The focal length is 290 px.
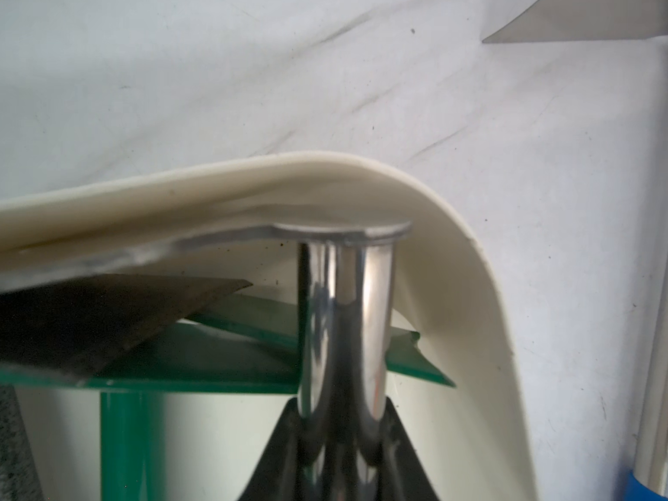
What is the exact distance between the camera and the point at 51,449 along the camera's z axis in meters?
0.142

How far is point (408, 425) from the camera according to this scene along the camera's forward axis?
15.8 centimetres

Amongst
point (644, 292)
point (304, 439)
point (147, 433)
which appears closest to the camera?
point (304, 439)

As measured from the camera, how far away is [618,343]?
16.8 centimetres

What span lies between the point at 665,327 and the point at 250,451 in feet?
0.763

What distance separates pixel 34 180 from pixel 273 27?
5.30 inches

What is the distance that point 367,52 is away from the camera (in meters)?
0.152

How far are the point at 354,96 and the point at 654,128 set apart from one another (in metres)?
0.177

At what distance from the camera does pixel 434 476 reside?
0.523 feet

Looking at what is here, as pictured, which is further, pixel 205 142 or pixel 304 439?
pixel 205 142

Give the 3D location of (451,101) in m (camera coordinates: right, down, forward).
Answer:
(0.064, -0.075, 0.155)

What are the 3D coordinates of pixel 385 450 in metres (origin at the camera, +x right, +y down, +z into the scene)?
(0.013, 0.047, 0.073)

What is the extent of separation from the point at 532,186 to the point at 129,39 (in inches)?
8.67

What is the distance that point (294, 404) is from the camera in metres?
0.076

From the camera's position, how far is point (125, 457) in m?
0.139

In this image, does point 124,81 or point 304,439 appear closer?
point 304,439

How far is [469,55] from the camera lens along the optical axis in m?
0.155

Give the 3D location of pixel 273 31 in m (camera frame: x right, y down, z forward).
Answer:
(-0.030, -0.104, 0.148)

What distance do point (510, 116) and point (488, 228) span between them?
0.059m

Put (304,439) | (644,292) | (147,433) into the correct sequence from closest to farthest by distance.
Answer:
(304,439) → (147,433) → (644,292)

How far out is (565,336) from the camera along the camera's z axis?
165 mm

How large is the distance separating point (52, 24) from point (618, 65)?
0.978 feet
